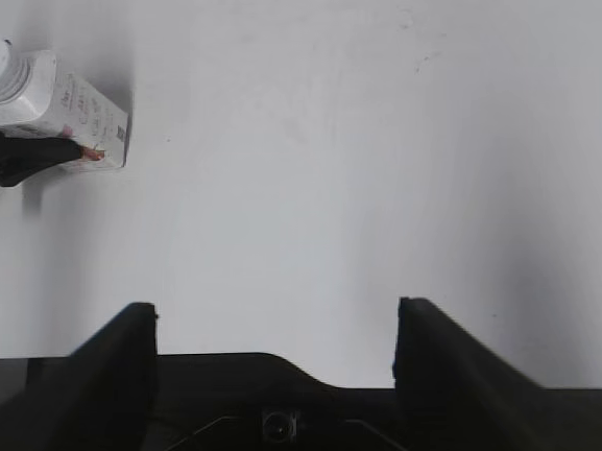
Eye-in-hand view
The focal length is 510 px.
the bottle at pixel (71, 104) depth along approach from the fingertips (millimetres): 278
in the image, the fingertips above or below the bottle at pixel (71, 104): below
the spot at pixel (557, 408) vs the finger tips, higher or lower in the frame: lower
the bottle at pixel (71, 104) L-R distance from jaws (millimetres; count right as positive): -142
